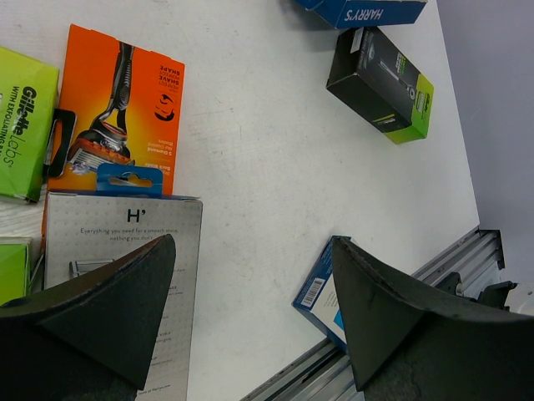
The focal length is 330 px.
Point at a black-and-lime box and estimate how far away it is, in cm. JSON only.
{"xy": [373, 78], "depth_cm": 44.5}
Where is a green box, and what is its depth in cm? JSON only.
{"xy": [28, 81], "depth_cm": 22.4}
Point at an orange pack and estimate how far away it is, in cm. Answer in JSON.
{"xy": [121, 88], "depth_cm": 28.6}
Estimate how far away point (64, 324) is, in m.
0.067
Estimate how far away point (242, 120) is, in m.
0.385
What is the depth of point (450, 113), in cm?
68.3
